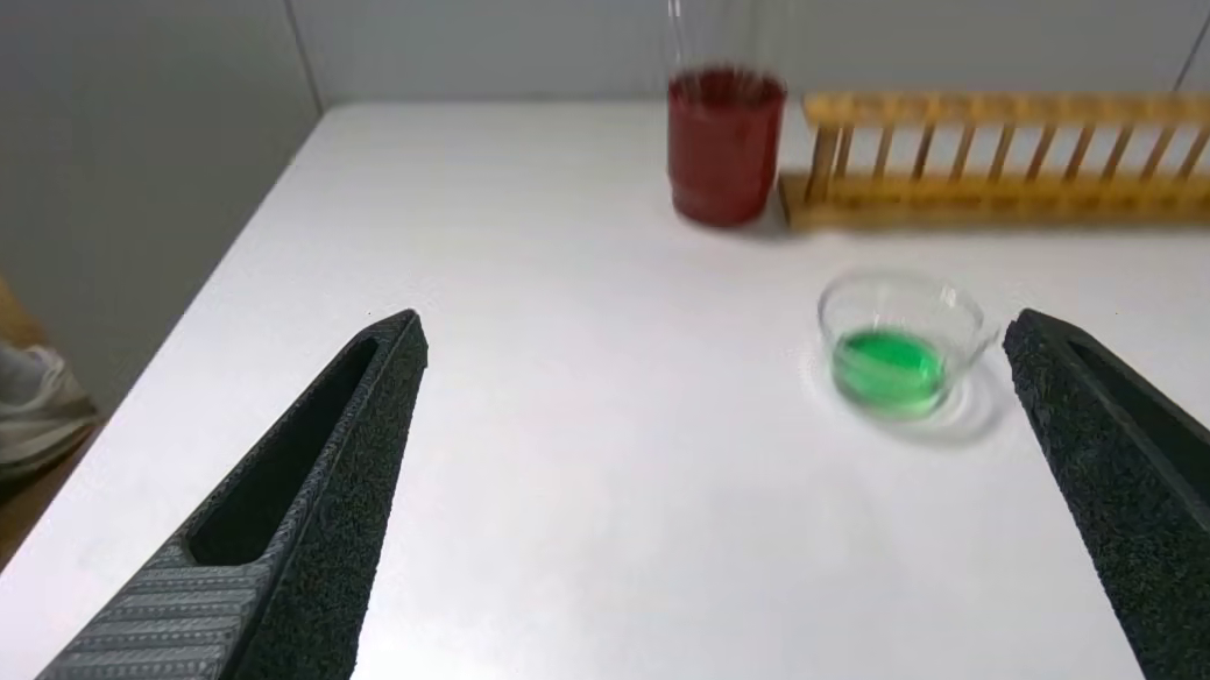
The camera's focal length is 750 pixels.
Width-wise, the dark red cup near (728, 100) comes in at 0.072 meters.
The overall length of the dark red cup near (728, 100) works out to 0.109 meters.
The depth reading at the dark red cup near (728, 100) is 0.522 meters.
